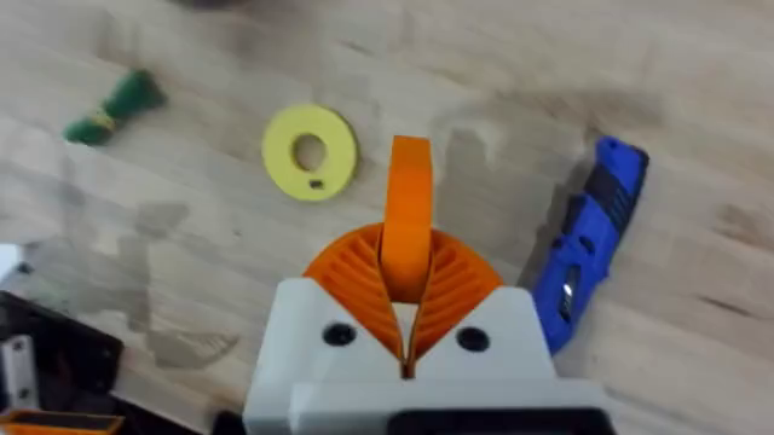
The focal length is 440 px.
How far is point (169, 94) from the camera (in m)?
0.440
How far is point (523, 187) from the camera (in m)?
0.412
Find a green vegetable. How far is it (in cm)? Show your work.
Position in the image: (115, 106)
Edges: (69, 139), (154, 82)
Apparent size = sqrt((154 - 69)**2 + (139 - 82)**2) = 102 px
True size ~ 9.8 cm
Distance = focal length * true size / apparent size = 440 * 9.8 / 102 = 42.3 cm
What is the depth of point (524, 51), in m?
0.391
